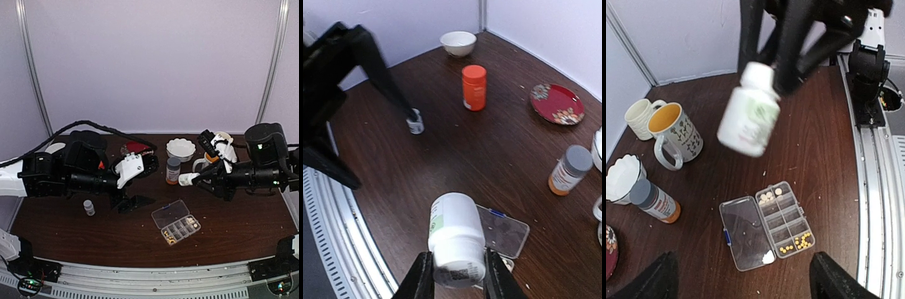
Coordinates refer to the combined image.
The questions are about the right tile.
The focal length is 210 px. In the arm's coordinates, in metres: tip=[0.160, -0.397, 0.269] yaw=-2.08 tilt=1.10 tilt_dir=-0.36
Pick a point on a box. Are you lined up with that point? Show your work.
Box: at (786, 219)
Spot straight below the gripper: (789, 282)
Gap right in the picture ≈ 0.004 m
Gap up in the picture ≈ 0.106 m
Picture right, in the arm's axes = (cos(yaw), sin(yaw)) = (cos(-2.08), sin(-2.08)) = (-0.487, -0.873)
Picture up, in the arm's axes = (-sin(yaw), cos(yaw)) = (0.873, -0.487)
Move = gap right × picture right + gap up × picture up = 0.004 × (-0.487, -0.873) + 0.106 × (0.873, -0.487) = (0.091, -0.055) m
Target = tip + move = (0.160, -0.397) + (0.091, -0.055) = (0.251, -0.452) m
Length of the move = √(0.091² + (-0.055)²) = 0.106 m
Lined up (within 0.02 m)? 0.106 ≥ 0.02, so no
